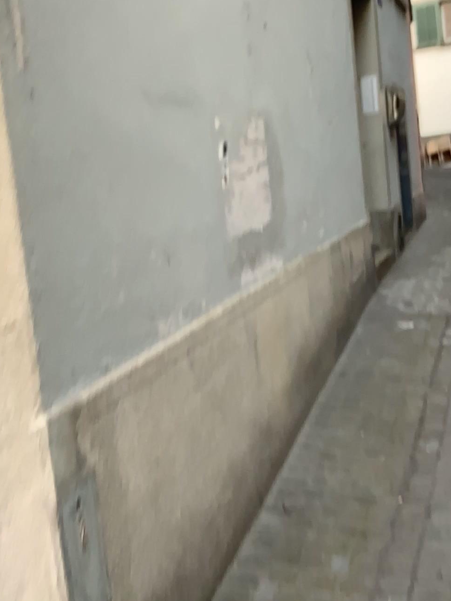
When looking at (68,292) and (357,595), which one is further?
(357,595)

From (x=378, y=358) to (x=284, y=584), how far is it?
6.81 ft

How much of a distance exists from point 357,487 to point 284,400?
1.64 ft

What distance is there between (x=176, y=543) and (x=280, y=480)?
94cm

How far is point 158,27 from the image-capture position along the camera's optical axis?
2.12m

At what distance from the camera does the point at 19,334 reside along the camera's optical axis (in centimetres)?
140

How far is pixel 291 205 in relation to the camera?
344 centimetres

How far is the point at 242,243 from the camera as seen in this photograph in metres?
2.77

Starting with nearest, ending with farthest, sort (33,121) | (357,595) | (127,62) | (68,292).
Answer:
(33,121), (68,292), (127,62), (357,595)

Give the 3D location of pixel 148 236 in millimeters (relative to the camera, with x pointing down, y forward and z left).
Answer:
(-172, 2007, 208)

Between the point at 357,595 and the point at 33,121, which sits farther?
the point at 357,595

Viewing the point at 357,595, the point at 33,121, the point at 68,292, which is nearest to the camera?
the point at 33,121

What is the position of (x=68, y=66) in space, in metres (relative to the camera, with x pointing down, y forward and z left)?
(-0.52, 1.63, 0.35)

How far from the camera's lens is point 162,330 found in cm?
207

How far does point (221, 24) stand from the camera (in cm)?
265

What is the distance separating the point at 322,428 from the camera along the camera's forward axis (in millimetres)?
3348

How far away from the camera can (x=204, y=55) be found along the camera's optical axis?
247 centimetres

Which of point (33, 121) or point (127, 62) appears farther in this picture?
point (127, 62)

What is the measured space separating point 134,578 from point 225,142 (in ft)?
4.87

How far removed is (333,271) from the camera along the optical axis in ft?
13.8

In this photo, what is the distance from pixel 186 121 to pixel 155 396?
0.87m

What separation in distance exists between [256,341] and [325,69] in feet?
7.38

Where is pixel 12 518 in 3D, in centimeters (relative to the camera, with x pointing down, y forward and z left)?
(39, 137, 39)
